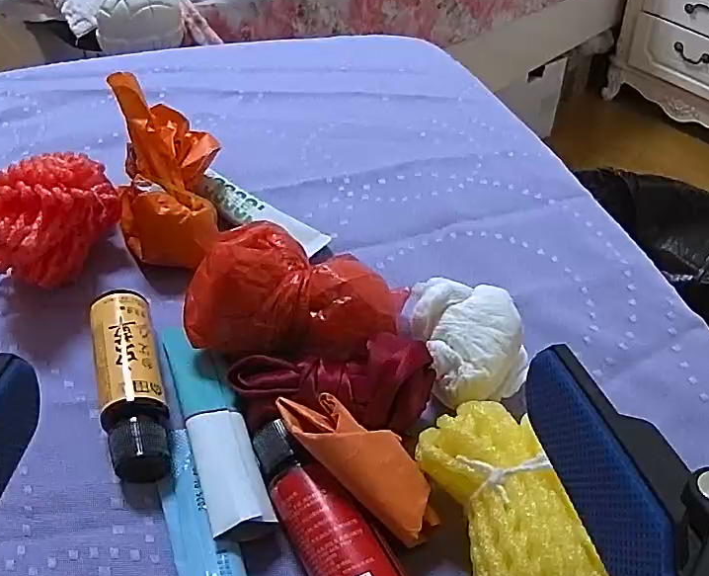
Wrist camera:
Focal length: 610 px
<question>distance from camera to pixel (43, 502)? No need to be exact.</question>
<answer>I'd say 7 inches.</answer>
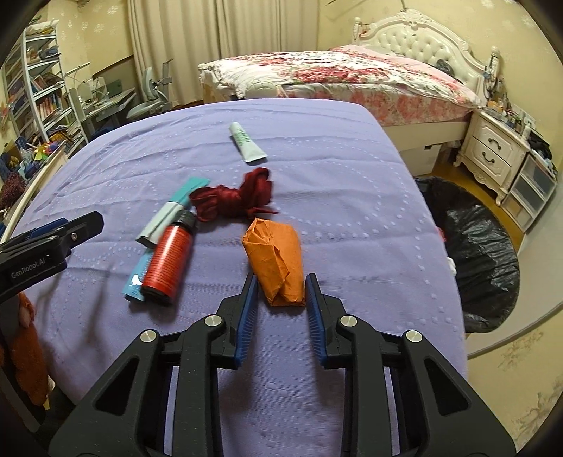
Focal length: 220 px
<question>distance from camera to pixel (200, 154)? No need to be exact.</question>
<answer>I'd say 10 inches.</answer>
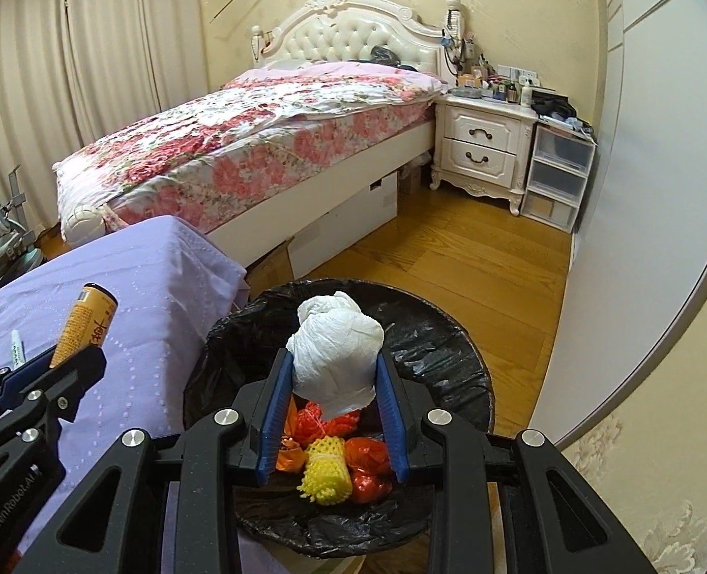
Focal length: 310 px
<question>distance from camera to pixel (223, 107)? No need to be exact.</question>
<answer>I'd say 46 inches.</answer>
